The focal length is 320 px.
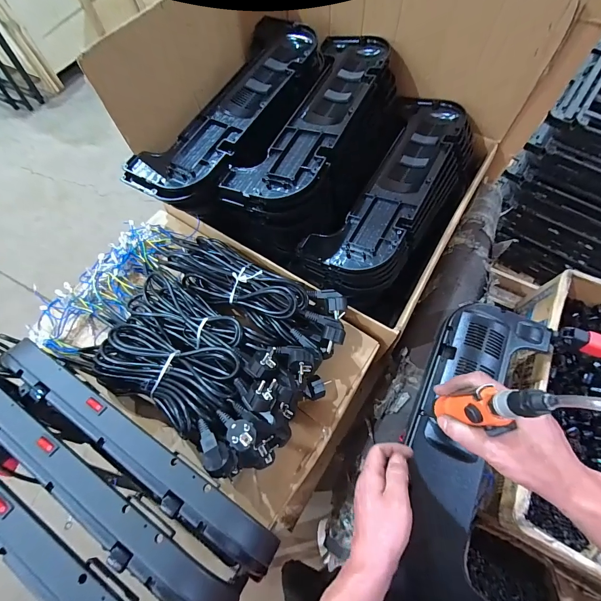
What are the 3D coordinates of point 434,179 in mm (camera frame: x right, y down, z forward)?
(256, -232, 608)

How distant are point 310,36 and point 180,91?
0.300 metres

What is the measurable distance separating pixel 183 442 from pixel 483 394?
1.413 ft

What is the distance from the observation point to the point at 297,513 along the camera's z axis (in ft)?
2.202

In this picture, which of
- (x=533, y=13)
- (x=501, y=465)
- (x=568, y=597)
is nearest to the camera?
(x=501, y=465)

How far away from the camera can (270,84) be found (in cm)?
63.9

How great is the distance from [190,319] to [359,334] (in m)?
0.291

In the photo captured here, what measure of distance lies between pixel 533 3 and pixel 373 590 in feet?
2.914

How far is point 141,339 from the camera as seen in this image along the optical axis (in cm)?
51.3

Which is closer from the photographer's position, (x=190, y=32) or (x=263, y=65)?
(x=190, y=32)

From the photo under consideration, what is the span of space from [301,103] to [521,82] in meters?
0.428

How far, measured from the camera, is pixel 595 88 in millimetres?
1080

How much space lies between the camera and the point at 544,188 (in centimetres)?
125.1

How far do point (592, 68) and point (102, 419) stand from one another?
75.68 inches

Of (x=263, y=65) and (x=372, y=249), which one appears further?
(x=263, y=65)

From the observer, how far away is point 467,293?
670mm

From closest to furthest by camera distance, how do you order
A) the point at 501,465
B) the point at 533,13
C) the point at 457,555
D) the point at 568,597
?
the point at 501,465
the point at 457,555
the point at 533,13
the point at 568,597

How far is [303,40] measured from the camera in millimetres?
659

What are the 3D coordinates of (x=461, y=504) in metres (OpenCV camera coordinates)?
(0.233, 0.295, 0.470)

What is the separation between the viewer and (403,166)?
665 millimetres

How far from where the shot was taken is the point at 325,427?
0.510 meters

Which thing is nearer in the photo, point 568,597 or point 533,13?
point 533,13

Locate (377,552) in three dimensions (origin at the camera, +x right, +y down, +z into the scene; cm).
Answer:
(8.6, 28.2, 36.4)
